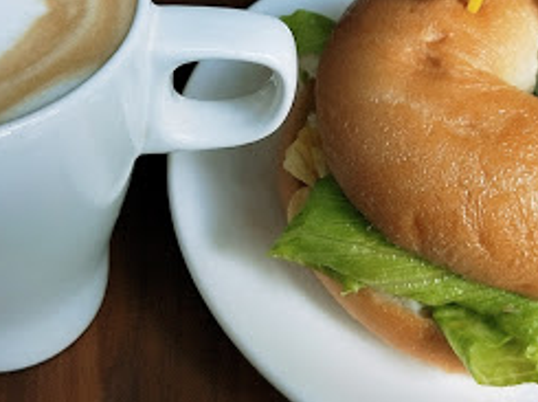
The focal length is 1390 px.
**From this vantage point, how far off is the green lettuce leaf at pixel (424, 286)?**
About 32.0 centimetres.

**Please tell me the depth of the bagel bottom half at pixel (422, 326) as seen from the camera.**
About 32.2 centimetres.

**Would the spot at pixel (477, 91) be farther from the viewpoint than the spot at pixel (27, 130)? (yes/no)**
Yes.

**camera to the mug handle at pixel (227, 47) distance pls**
About 29.2 centimetres.

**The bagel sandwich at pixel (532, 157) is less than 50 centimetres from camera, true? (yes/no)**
Yes.

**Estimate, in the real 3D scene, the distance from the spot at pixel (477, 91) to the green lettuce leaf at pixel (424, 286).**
About 4.7 centimetres.

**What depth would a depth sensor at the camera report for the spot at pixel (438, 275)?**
About 32.0 centimetres.

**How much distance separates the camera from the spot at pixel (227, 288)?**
About 32.6 centimetres.

